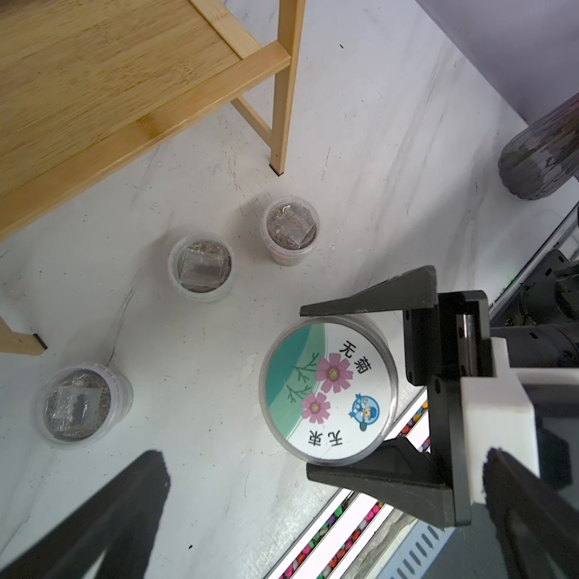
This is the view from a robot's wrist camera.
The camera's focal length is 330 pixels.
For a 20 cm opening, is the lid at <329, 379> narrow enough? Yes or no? yes
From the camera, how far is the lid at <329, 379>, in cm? 19.2 cm
